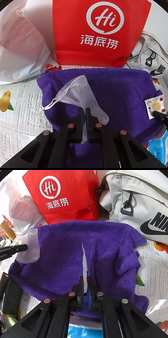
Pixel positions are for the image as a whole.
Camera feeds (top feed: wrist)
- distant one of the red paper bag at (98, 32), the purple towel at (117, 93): The purple towel
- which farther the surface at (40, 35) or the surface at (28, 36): The surface at (40, 35)
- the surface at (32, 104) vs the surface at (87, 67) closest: The surface at (32, 104)
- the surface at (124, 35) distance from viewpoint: 15.4 cm
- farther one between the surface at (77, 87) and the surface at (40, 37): The surface at (40, 37)
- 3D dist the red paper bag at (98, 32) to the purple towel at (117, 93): 16.2 cm
